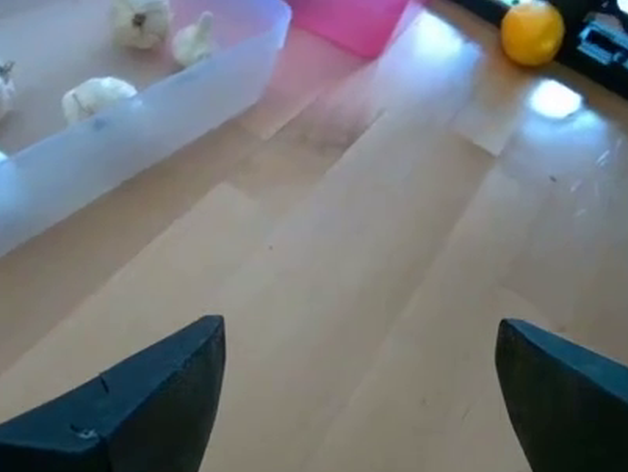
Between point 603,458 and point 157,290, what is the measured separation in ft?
0.784

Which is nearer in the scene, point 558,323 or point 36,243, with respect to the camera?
point 36,243

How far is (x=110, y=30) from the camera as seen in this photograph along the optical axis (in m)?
0.376

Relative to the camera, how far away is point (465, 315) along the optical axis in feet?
1.030

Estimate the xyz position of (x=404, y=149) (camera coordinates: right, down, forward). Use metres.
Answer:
(0.069, -0.065, 0.389)

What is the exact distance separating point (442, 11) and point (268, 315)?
0.394m

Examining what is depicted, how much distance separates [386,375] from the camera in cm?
27.8

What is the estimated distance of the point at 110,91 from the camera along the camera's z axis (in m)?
0.288

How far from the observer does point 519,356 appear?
0.093 m

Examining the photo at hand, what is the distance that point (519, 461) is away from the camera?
26.8 cm

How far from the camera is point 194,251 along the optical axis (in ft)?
0.963

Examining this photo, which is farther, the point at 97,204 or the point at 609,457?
the point at 97,204

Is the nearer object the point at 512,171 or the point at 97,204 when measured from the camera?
the point at 97,204

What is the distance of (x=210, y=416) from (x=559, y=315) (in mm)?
296

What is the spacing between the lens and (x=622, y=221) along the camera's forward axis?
1.322ft

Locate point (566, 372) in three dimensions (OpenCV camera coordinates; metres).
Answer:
(0.039, 0.021, 0.079)

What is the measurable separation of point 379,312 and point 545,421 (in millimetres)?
216
